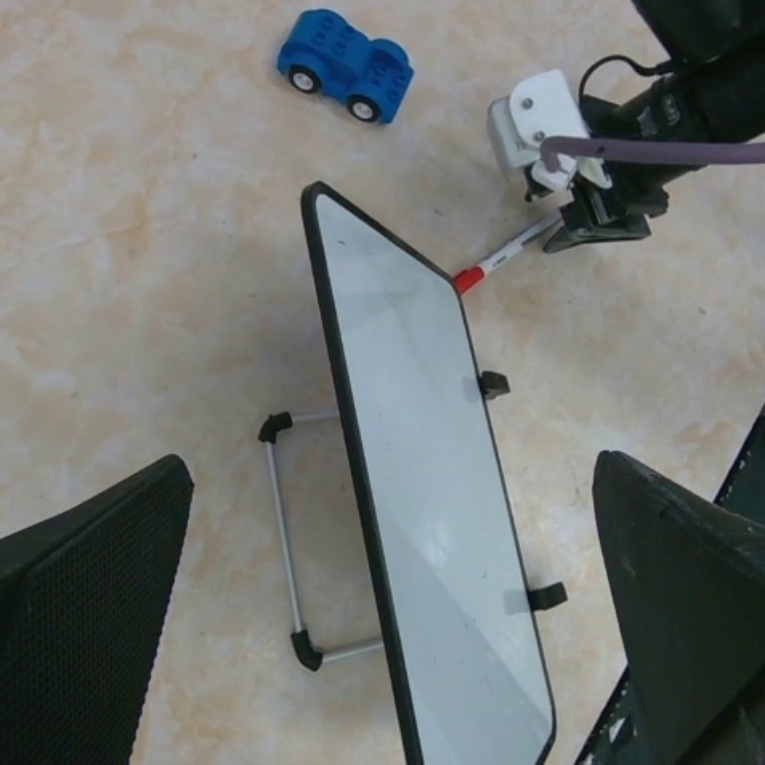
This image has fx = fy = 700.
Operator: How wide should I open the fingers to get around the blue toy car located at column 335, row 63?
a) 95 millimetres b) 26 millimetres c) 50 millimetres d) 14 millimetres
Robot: c
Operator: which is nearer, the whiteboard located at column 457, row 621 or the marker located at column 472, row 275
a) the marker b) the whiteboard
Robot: b
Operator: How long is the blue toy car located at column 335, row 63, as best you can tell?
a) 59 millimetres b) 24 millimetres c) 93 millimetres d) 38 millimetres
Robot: c
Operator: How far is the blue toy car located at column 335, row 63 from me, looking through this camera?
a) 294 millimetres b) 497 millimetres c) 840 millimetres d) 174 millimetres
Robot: b
